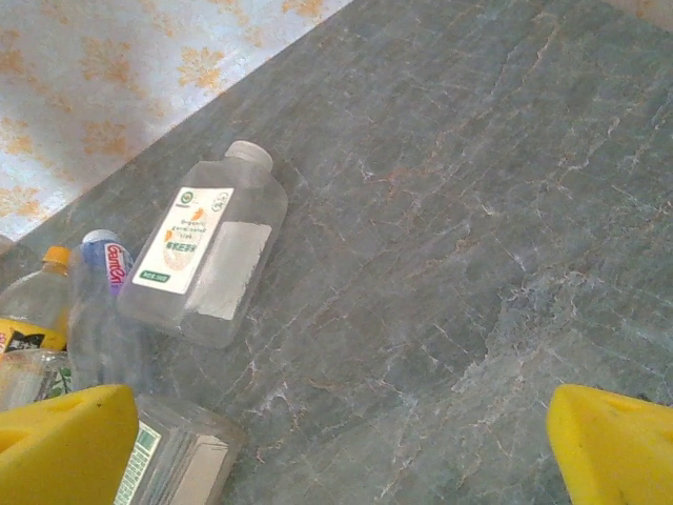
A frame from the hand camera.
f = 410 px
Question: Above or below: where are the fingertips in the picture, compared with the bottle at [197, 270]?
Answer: below

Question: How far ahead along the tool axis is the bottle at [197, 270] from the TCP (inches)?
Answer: approx. 7 in

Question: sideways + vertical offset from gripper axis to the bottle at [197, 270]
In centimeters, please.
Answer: left 10 cm, down 6 cm

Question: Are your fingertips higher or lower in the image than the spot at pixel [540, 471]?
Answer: higher

